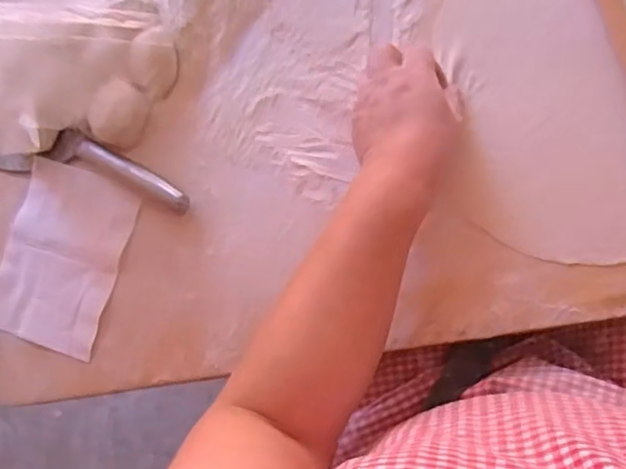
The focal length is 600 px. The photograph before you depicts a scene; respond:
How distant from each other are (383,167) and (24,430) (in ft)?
3.015

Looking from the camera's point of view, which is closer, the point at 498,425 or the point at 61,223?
the point at 498,425

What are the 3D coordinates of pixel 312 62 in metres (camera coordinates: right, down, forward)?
(0.003, -0.132, 0.513)

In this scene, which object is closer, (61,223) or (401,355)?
(401,355)

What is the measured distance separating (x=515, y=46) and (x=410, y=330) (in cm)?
22.8

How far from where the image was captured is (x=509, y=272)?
445 mm

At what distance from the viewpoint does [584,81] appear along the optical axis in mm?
450

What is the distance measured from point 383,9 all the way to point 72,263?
1.071ft

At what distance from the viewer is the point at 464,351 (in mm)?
470

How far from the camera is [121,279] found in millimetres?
519

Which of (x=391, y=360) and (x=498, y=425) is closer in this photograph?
(x=498, y=425)

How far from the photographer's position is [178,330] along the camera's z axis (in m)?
0.494

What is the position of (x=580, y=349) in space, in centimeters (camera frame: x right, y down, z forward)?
(22.3, 9.6, 47.3)

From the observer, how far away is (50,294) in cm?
53.6

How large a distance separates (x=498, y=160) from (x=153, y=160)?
0.279 meters

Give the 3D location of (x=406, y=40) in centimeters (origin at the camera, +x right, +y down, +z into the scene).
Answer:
(7.5, -14.5, 49.2)

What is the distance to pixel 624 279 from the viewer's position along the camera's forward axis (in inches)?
16.40

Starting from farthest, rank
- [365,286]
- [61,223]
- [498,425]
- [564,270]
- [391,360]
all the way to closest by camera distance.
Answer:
[61,223] → [391,360] → [564,270] → [365,286] → [498,425]

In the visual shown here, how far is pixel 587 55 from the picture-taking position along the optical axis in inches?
17.82

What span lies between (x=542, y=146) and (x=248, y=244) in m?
0.238

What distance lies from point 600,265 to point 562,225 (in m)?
0.041

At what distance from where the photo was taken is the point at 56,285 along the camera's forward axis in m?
0.535

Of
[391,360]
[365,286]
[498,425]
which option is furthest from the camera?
[391,360]
